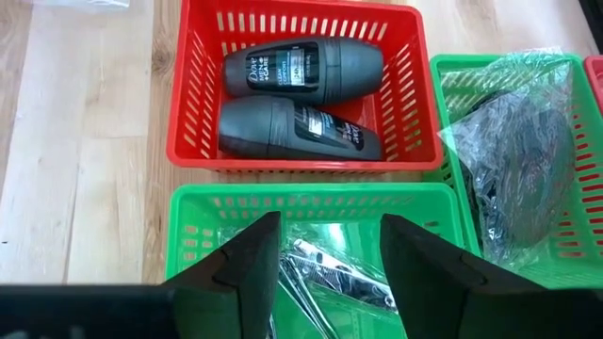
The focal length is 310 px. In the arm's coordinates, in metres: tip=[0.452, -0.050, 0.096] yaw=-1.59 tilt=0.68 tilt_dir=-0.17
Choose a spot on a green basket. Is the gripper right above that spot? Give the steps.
Green basket: pixel (212, 207)
Going straight down, the gripper lands at: (301, 243)
Gap right in the picture ≈ -0.054 m
Gap up in the picture ≈ 0.017 m
Picture right, in the arm's axes = (cos(yaw), sin(yaw)) = (cos(-1.59), sin(-1.59)) = (-0.019, -1.000)
Picture up, in the arm's axes = (-sin(yaw), cos(yaw)) = (1.000, -0.019)
Move = gap right × picture right + gap up × picture up = -0.054 × (-0.019, -1.000) + 0.017 × (1.000, -0.019) = (0.018, 0.054) m
Goal = tip + move = (0.452, -0.050) + (0.018, 0.054) = (0.470, 0.004) m
Length of the move = √(0.018² + 0.054²) = 0.057 m
Lined up (within 0.02 m)? 0.057 ≥ 0.02, so no
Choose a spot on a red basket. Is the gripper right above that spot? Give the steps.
Red basket: pixel (224, 24)
Going straight down, the gripper lands at: (301, 243)
Gap right in the picture ≈ -0.057 m
Gap up in the picture ≈ 0.140 m
Picture right, in the arm's axes = (cos(yaw), sin(yaw)) = (cos(-1.59), sin(-1.59)) = (-0.019, -1.000)
Picture up, in the arm's axes = (-sin(yaw), cos(yaw)) = (1.000, -0.019)
Move = gap right × picture right + gap up × picture up = -0.057 × (-0.019, -1.000) + 0.140 × (1.000, -0.019) = (0.141, 0.054) m
Goal = tip + move = (0.452, -0.050) + (0.141, 0.054) = (0.593, 0.004) m
Length of the move = √(0.141² + 0.054²) = 0.151 m
Lined up (within 0.02 m)? 0.151 ≥ 0.02, so no
